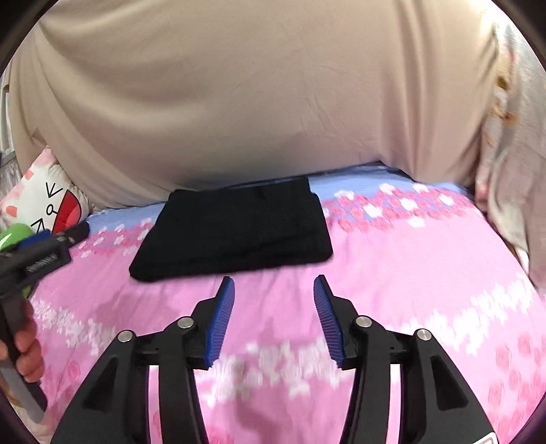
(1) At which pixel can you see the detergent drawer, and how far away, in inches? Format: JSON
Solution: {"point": null, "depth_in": null}
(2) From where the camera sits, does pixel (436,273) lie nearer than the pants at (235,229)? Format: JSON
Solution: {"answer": true}
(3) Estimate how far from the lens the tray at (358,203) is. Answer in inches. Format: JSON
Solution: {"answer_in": null}
